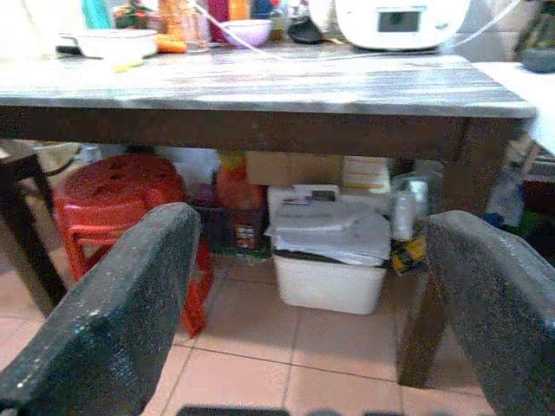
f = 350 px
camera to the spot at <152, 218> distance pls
8.6 cm

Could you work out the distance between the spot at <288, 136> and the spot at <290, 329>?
65.9 cm

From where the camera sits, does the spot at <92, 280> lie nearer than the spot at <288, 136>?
yes

